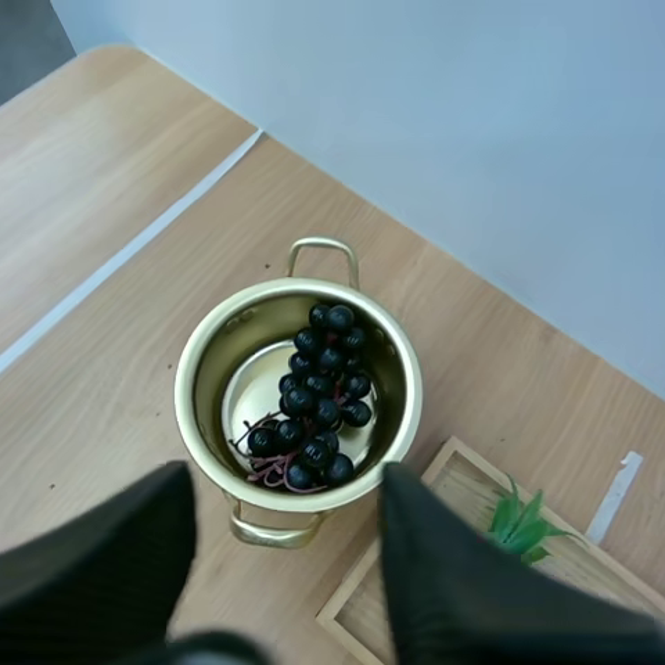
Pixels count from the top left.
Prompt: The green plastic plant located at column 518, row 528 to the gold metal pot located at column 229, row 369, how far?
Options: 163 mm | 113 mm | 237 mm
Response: 237 mm

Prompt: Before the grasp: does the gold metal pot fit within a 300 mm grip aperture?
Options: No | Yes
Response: Yes

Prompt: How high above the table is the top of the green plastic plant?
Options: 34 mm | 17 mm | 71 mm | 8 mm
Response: 71 mm

